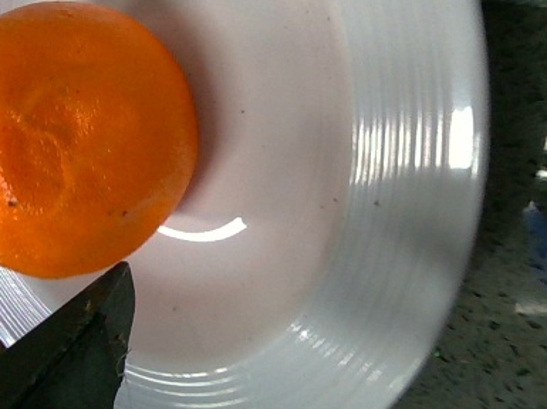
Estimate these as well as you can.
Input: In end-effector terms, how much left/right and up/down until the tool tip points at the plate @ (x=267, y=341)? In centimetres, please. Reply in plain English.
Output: To line the gripper up with the plate, it should move 1.8cm to the left and 4.7cm down.
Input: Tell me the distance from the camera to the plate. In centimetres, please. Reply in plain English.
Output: The distance from the camera to the plate is 14.7cm.
